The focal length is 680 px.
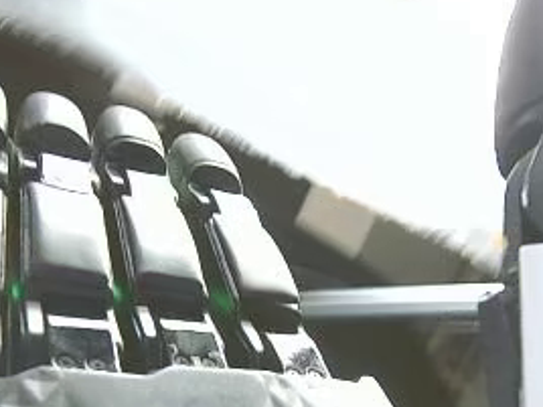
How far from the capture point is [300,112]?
0.532 meters

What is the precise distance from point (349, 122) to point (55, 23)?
216mm

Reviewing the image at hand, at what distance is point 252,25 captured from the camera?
0.496 meters

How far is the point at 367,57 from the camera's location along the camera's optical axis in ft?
1.708

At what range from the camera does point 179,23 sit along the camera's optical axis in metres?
0.485

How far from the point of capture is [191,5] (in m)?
0.482

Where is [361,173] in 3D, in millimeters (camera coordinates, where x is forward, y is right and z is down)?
(563, 74, -24)

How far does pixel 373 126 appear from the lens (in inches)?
21.55

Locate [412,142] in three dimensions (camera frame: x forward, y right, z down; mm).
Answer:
(557, 114, -48)

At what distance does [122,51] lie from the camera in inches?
19.12

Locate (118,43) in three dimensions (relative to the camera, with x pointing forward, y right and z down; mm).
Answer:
(482, -99, -102)

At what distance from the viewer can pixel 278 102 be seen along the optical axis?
52.5cm

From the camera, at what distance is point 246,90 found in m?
0.516
